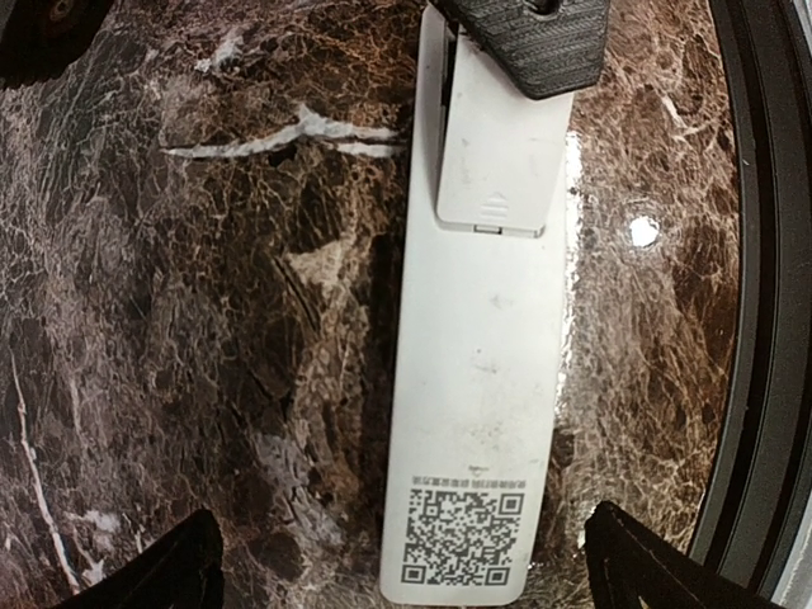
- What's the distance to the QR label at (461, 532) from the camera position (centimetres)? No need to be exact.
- I'd say 9 centimetres.
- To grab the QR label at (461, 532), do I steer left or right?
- The answer is right.
